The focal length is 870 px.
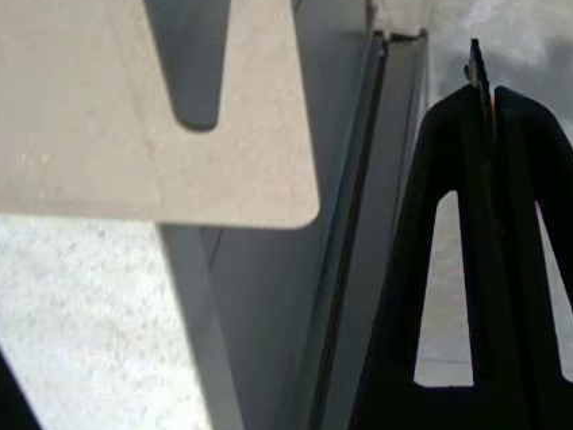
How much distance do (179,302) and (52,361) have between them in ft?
0.311

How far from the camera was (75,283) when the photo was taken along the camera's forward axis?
1.323 ft

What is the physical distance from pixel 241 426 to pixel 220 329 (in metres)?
0.092

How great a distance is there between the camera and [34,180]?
0.358 metres

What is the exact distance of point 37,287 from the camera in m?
0.413

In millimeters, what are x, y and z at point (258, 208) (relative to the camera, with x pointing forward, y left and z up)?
(350, 10, 3)

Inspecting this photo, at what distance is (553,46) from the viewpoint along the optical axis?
126.4cm

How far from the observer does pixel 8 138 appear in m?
0.345

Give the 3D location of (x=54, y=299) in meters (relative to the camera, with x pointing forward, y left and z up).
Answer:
(0.415, 0.103, -0.037)

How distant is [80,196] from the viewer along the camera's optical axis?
1.183 ft

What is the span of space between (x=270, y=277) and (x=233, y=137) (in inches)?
11.80

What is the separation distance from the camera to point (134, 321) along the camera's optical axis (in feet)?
1.363

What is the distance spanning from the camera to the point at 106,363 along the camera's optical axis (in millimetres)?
448

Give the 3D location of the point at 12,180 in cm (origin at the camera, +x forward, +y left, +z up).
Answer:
(36.2, 10.7, 1.4)

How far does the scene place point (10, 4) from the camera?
0.982 ft
